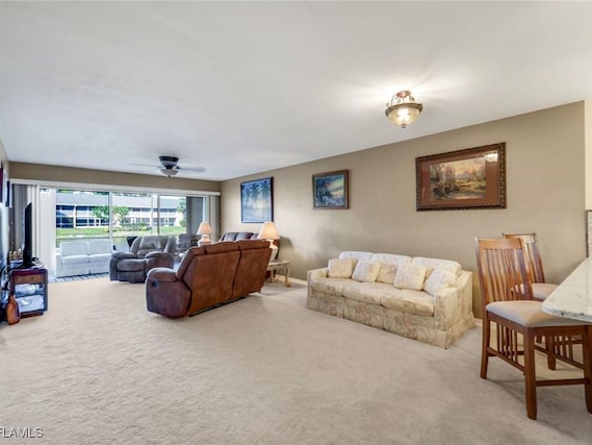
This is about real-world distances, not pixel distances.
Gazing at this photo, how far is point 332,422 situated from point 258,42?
99.4 inches

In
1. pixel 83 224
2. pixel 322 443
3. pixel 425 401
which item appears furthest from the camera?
pixel 83 224

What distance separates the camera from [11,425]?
1.89 metres

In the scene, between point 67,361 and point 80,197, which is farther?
point 80,197

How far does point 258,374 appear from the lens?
244cm

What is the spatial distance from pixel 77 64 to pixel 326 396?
309cm

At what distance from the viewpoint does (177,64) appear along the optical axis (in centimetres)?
229

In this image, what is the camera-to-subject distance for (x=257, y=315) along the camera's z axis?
12.9ft

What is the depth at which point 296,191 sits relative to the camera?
20.0 feet

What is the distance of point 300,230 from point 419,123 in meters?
3.13

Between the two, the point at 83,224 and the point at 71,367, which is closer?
the point at 71,367

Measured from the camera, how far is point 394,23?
5.90 feet

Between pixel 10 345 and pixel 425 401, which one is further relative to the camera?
pixel 10 345

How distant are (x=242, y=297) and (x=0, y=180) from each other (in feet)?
11.3

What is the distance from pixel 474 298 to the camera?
142 inches

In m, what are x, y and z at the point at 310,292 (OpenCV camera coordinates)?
(0.21, 0.98, 4.17)

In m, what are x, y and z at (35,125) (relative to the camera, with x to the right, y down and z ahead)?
(-3.20, -1.19, 3.74)

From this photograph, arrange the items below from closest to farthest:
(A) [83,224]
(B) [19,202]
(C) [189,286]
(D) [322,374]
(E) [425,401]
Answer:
(E) [425,401], (D) [322,374], (C) [189,286], (B) [19,202], (A) [83,224]

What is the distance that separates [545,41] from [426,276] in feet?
8.00

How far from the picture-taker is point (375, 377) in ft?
7.72

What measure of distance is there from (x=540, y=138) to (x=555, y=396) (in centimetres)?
251

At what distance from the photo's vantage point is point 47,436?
1.80 meters

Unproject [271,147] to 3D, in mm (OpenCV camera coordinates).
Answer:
(-395, -1205, 4775)
